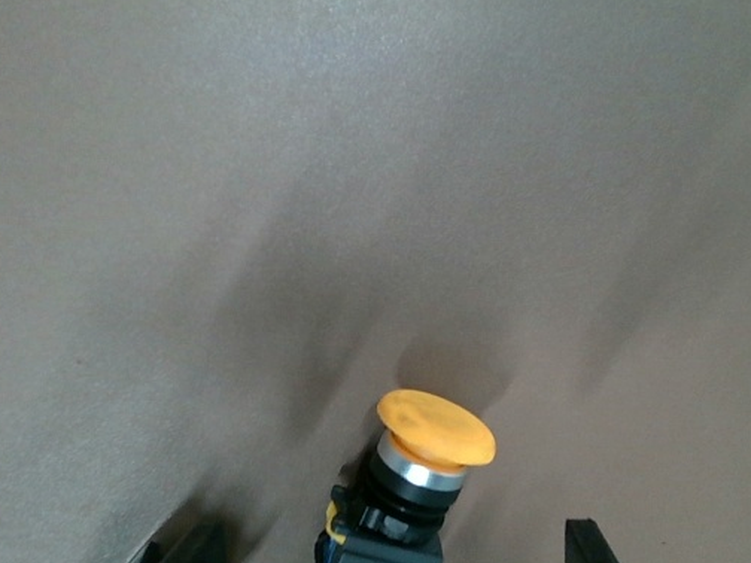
Operator: Could you tell me how long the yellow button is in the real world?
Robot: 3.7 centimeters
